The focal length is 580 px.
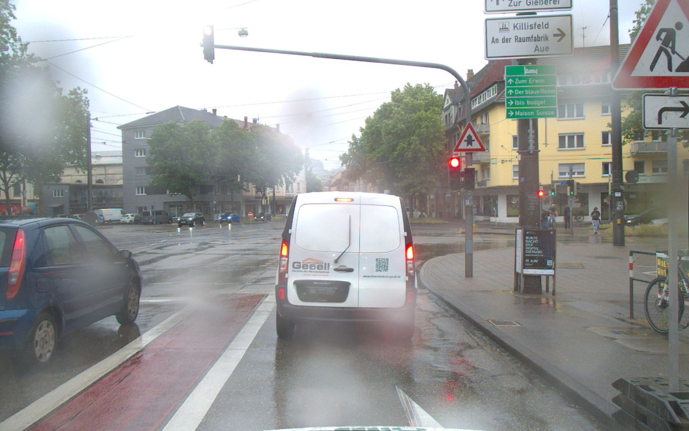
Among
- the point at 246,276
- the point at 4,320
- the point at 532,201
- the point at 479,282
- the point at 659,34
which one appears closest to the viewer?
the point at 659,34

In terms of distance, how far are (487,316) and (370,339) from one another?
8.49ft

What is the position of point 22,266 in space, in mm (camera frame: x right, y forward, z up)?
(-3119, 5521, -492)

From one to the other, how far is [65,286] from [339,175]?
10.4 ft

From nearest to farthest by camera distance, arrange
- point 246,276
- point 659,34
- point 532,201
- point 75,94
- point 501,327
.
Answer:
point 659,34 < point 246,276 < point 501,327 < point 532,201 < point 75,94

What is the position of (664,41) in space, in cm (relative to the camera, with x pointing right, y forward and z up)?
(204, 377, 106)

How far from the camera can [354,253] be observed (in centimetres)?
681

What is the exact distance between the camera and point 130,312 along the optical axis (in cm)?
793

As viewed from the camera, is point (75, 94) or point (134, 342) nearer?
point (134, 342)

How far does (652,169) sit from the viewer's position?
5410 centimetres

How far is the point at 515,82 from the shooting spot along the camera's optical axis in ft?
37.6

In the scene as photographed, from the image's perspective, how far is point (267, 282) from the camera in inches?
269

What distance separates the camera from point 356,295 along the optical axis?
6.81 metres

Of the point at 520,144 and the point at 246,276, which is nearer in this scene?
the point at 246,276

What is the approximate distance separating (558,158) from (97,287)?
8.72m

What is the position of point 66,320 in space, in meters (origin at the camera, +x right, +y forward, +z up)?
(-2.85, 5.81, -1.03)

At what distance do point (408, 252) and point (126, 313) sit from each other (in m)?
3.99

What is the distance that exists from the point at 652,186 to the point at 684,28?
186 ft

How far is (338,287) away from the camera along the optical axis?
6803 mm

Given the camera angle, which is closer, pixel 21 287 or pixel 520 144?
pixel 21 287

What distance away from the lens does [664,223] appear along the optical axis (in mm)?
34500

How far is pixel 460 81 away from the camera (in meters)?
11.9

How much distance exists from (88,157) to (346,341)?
80122 mm
